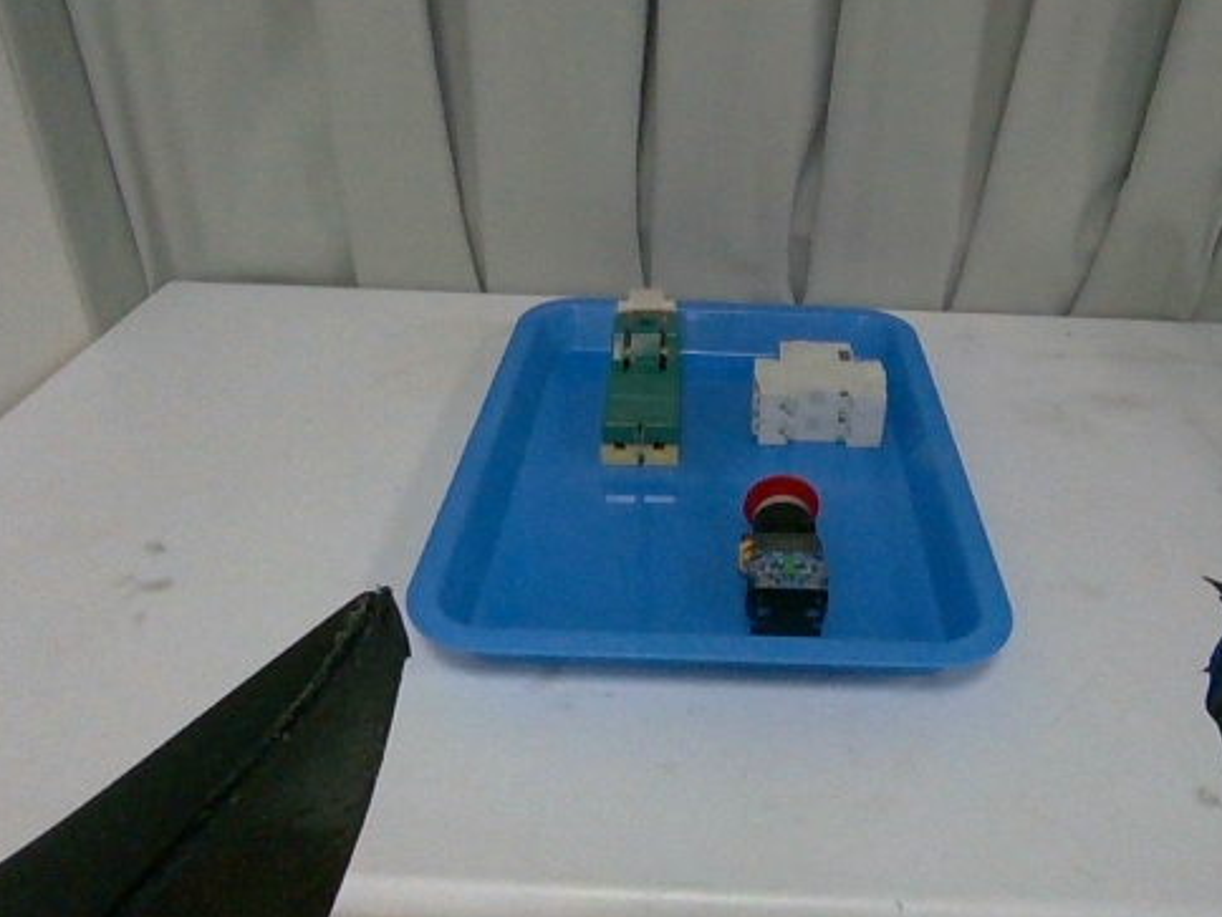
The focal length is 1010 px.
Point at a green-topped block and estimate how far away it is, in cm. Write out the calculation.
Pixel: (637, 377)
Edge pixels: (609, 378), (680, 378)
Size in the image = 680 − 609 = 71 px
Real size ≈ 4.1 cm
Depth = focal length × real size / size in the image = 1010 × 4.1 / 71 = 58.3 cm
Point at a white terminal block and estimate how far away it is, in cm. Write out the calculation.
Pixel: (814, 392)
Edge pixels: (753, 395), (884, 395)
Size in the image = 884 − 753 = 131 px
Real size ≈ 7.5 cm
Depth = focal length × real size / size in the image = 1010 × 7.5 / 131 = 57.8 cm
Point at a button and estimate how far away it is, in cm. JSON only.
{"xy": [783, 559], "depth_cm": 45.3}
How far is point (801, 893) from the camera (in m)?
0.352
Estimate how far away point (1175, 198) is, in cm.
68.4
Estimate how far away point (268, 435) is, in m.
0.592
